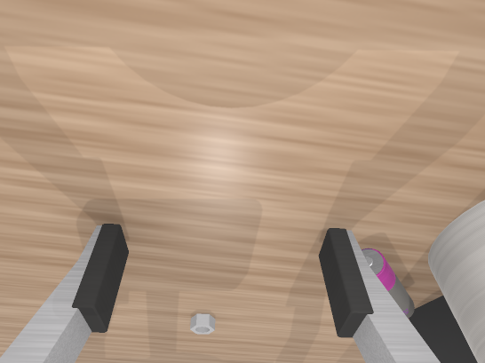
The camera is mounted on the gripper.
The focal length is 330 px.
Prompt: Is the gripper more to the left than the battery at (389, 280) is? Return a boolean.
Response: True

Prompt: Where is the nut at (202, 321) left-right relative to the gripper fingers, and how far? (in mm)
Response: left: 12

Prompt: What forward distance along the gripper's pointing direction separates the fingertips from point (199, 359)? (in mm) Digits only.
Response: 7

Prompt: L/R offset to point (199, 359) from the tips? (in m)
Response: left: 0.019

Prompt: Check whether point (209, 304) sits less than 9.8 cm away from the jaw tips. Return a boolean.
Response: True

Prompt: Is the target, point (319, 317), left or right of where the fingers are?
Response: right

